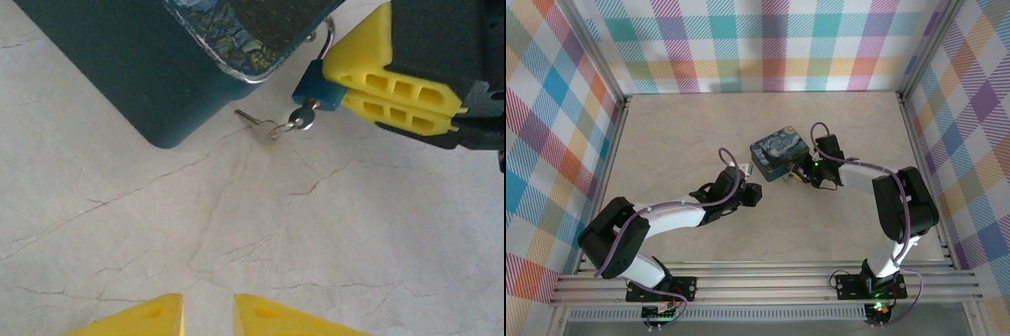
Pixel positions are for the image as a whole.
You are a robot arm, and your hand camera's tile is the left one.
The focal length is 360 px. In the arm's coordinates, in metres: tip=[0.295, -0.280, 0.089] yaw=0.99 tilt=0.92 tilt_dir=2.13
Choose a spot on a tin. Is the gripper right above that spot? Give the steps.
Tin: at (129, 48)
Spot straight below the gripper: (128, 312)
Gap right in the picture ≈ -0.020 m
Gap up in the picture ≈ 0.093 m
Picture right, in the arm's axes = (cos(yaw), sin(yaw)) = (cos(0.99), sin(0.99)) = (0.549, 0.836)
Picture up, in the arm's axes = (-sin(yaw), cos(yaw)) = (-0.836, 0.549)
Move = gap right * picture right + gap up * picture up = -0.020 * (0.549, 0.836) + 0.093 * (-0.836, 0.549) = (-0.089, 0.034) m
New position = tip + move = (0.295, -0.280) + (-0.089, 0.034) = (0.206, -0.246) m
Distance to move = sqrt((-0.089)^2 + 0.034^2) = 0.095 m
Lined up (within 0.02 m)? 0.095 >= 0.02, so no
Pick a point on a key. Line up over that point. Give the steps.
Key: at (252, 118)
Spot straight below the gripper: (128, 312)
Gap right in the picture ≈ 0.065 m
Gap up in the picture ≈ 0.106 m
Picture right, in the arm's axes = (cos(yaw), sin(yaw)) = (cos(0.99), sin(0.99)) = (0.549, 0.836)
Picture up, in the arm's axes = (-sin(yaw), cos(yaw)) = (-0.836, 0.549)
Move = gap right * picture right + gap up * picture up = 0.065 * (0.549, 0.836) + 0.106 * (-0.836, 0.549) = (-0.053, 0.113) m
New position = tip + move = (0.295, -0.280) + (-0.053, 0.113) = (0.242, -0.167) m
Distance to move = sqrt((-0.053)^2 + 0.113^2) = 0.125 m
Lined up before moving (within 0.02 m)? 0.125 >= 0.02, so no
